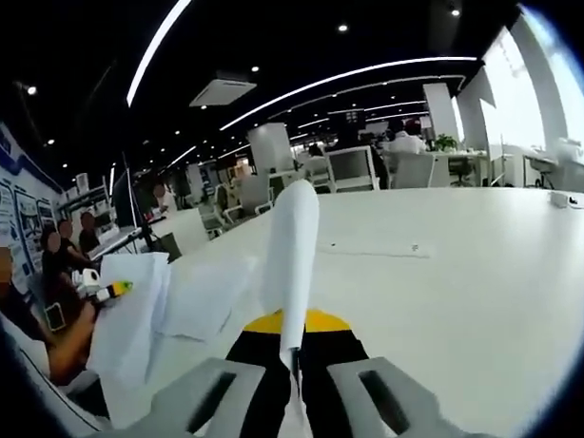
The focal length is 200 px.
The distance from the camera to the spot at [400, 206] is 0.63 metres.
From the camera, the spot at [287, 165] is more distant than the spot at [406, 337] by 6.80 metres.
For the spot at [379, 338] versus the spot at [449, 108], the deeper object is the spot at [449, 108].
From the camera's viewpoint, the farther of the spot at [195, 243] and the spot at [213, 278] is the spot at [195, 243].
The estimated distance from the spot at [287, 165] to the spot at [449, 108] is 5.63 metres.
